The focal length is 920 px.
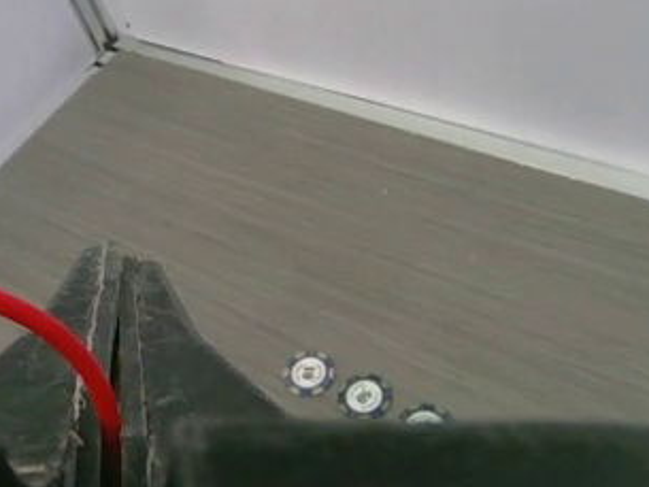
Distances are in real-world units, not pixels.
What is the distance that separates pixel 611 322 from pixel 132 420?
2.232 feet

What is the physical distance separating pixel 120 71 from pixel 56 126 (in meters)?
0.105

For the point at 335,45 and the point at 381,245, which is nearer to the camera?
the point at 381,245

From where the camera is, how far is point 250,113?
3.160 ft

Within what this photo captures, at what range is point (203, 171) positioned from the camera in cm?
92.2

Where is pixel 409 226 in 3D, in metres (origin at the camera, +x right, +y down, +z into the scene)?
(0.069, -0.016, 0.820)

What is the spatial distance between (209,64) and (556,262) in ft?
1.505

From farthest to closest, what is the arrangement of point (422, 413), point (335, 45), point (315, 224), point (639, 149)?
point (335, 45) > point (315, 224) > point (639, 149) > point (422, 413)

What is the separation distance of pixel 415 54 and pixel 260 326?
284mm

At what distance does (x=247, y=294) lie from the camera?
2.659 ft

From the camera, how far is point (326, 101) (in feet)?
3.115

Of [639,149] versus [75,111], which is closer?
[639,149]

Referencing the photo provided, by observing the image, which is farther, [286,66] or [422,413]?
[286,66]

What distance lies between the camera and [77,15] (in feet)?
3.628

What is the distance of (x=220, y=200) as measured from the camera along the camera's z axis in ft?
2.922

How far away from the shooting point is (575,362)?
27.93 inches

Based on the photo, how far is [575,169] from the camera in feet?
2.697

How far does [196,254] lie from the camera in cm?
85.4

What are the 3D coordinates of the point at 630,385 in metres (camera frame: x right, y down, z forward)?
(0.203, 0.095, 0.690)

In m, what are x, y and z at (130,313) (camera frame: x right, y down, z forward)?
(-0.024, 0.009, 0.111)

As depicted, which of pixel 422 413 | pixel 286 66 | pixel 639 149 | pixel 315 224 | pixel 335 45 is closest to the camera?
pixel 422 413

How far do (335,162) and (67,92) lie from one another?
375mm

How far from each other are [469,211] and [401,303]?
0.106 meters
